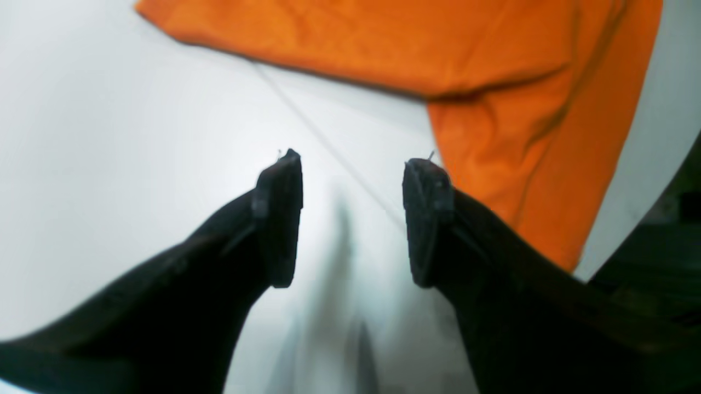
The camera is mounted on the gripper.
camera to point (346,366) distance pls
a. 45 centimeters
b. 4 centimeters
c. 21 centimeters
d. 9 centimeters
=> c
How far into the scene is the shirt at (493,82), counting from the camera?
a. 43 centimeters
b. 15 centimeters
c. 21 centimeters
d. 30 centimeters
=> c
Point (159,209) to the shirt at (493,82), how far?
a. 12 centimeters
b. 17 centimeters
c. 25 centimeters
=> c
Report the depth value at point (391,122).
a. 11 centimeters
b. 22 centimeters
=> b
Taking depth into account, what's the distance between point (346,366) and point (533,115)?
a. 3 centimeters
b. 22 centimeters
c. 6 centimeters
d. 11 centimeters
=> b
